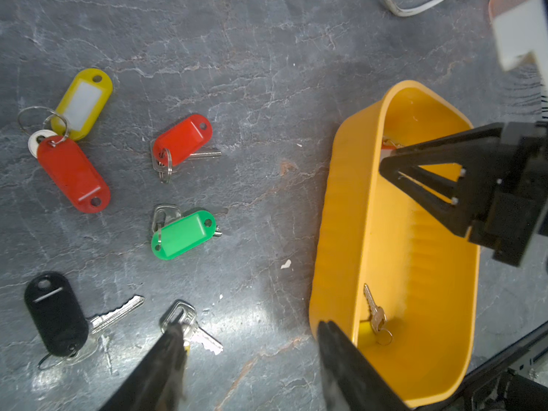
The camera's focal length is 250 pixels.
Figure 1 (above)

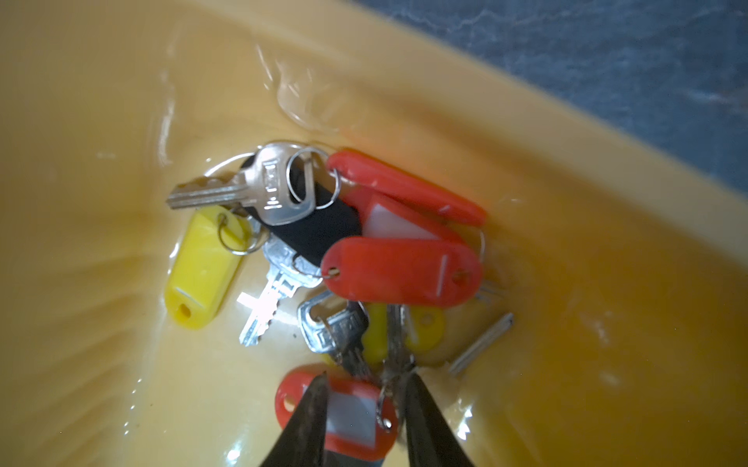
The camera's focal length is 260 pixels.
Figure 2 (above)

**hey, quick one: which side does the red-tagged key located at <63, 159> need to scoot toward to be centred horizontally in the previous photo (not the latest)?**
Right.

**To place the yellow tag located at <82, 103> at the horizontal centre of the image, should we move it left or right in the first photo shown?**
Right.

